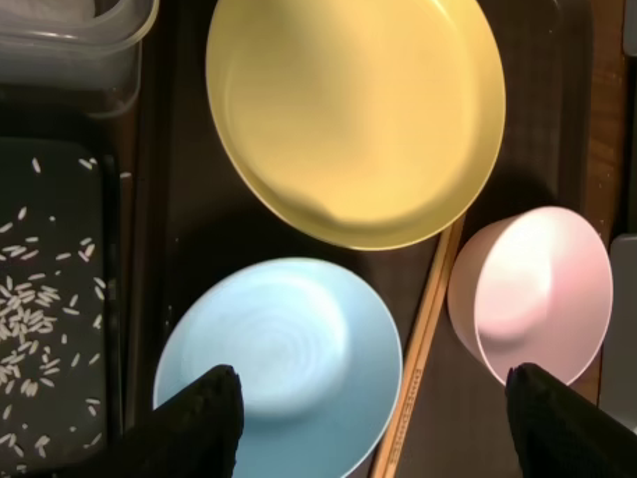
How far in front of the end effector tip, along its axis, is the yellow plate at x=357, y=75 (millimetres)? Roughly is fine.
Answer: Roughly 213 millimetres ahead of the tips.
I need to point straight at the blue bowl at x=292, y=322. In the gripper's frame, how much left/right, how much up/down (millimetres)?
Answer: Aligning the claw with the blue bowl at x=292, y=322 in the gripper's own frame takes 45 millimetres to the left and 90 millimetres down.
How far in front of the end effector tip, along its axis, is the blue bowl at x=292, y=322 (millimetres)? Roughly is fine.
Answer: Roughly 138 millimetres ahead of the tips.
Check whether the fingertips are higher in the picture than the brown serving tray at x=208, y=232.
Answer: No.
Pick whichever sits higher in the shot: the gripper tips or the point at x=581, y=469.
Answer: The gripper tips are higher in the shot.
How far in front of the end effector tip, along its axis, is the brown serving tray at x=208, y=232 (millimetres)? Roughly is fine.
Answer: Roughly 143 millimetres ahead of the tips.
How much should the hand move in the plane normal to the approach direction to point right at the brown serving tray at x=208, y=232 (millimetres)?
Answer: It's 86 millimetres to the left and 35 millimetres down.
